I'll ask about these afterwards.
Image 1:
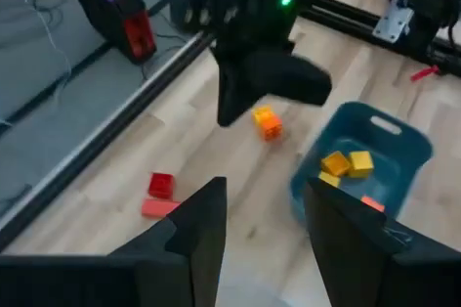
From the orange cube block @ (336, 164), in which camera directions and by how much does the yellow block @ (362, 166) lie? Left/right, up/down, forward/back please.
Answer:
right 3.7cm, then down 0.2cm, then back 0.9cm
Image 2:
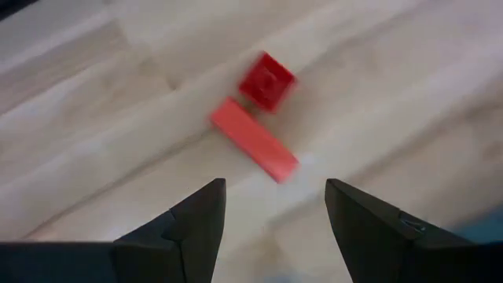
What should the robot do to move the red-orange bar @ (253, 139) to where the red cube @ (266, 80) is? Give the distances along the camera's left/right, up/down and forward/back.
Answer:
right 0.9cm, then up 4.1cm, then back 1.2cm
